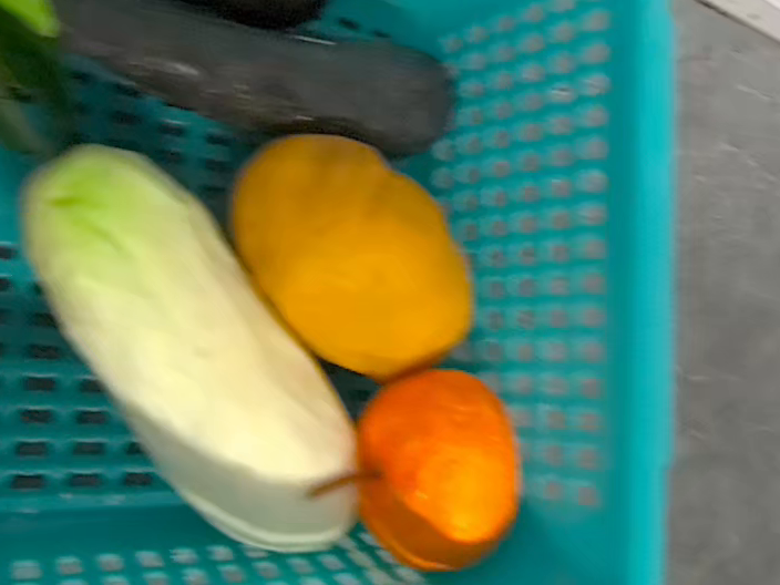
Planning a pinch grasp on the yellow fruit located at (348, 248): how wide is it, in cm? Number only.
5.9
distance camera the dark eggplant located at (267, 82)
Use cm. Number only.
22.8
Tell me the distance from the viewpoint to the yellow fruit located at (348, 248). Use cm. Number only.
22.4
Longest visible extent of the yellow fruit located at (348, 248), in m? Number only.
0.083
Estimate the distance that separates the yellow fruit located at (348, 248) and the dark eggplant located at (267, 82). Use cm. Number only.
5.4
